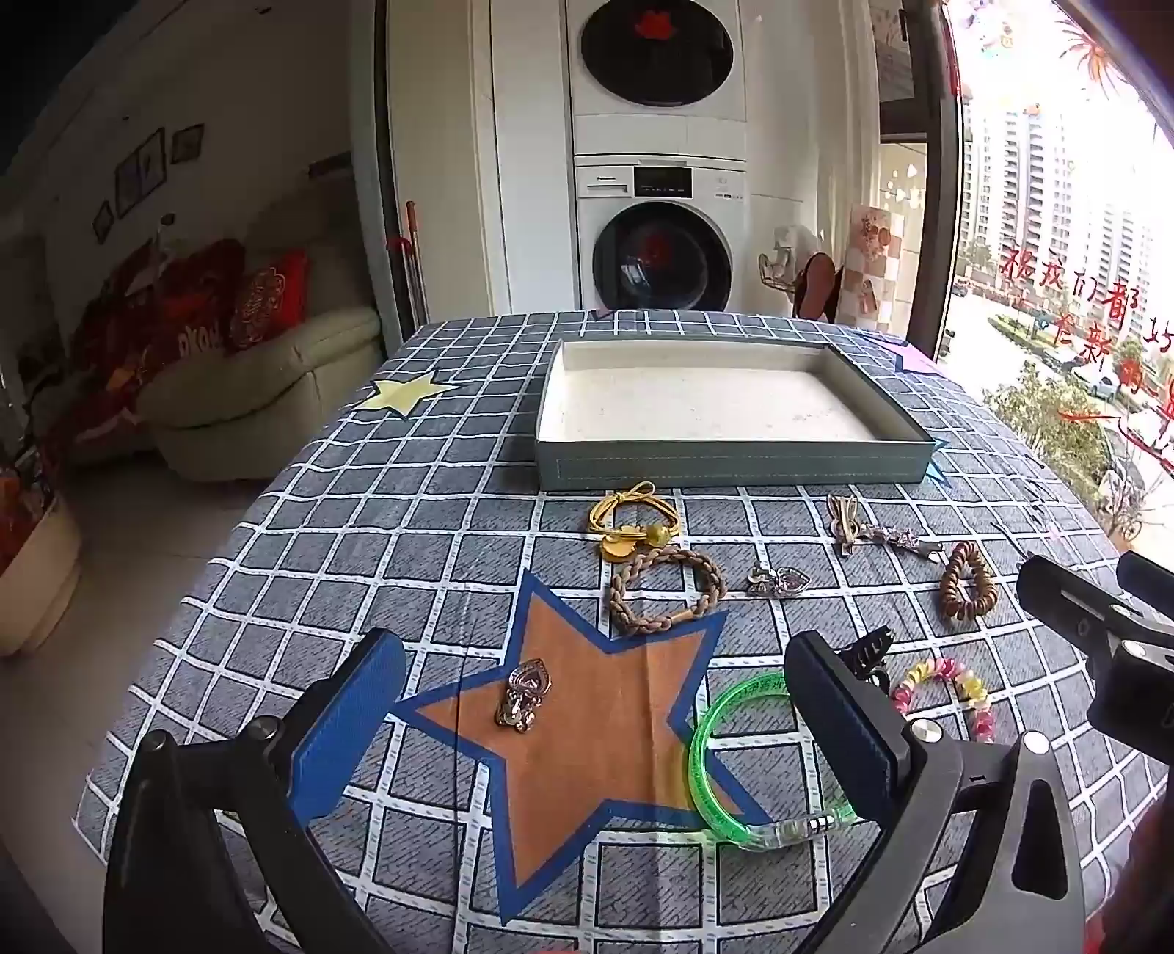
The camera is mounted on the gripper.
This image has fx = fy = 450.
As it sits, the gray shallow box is 3 cm tall.
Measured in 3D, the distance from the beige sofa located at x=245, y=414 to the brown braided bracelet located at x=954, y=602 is 148 cm.
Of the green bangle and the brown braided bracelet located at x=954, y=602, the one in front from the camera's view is the green bangle.
